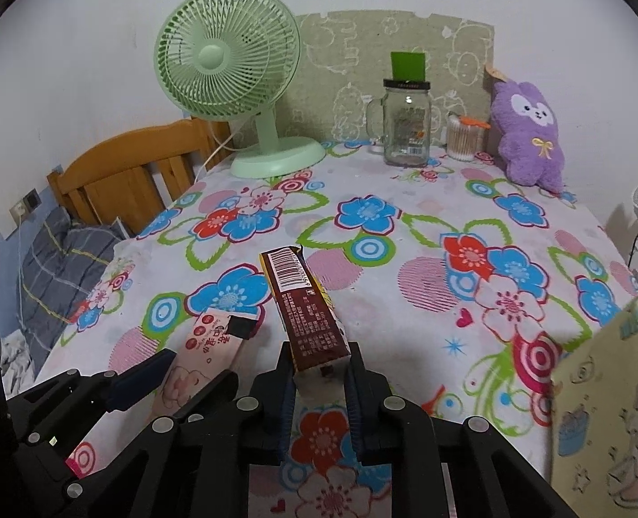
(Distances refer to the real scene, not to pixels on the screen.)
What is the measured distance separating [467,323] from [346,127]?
465mm

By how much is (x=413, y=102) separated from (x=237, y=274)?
328 mm

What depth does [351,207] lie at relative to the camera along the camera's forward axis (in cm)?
31.9

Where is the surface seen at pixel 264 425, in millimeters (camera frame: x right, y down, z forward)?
(-16, 48, 69)

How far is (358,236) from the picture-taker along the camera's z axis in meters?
0.28

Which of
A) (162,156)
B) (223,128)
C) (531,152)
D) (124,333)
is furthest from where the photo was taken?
(162,156)

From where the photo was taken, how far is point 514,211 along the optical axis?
0.957 feet

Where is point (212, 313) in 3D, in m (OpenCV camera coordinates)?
(-0.070, 0.035, 0.169)

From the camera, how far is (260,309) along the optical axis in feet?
0.71

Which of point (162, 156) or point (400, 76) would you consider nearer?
point (400, 76)

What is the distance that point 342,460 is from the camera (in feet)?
0.41

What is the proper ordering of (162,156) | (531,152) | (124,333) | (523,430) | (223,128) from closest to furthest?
(523,430)
(124,333)
(531,152)
(223,128)
(162,156)

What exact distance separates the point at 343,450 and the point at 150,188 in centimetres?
82.2

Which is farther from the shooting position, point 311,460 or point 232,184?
point 232,184

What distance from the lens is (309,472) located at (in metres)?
0.12

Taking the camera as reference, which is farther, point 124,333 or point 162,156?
point 162,156

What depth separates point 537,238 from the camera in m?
0.25

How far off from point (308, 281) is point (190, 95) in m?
0.35

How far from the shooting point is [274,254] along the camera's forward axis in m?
0.14

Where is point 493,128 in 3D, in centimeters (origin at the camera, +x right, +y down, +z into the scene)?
(33.2, -25.9, 40.9)

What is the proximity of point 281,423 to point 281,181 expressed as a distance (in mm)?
379

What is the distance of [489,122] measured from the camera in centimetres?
41.6

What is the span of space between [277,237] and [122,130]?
690mm
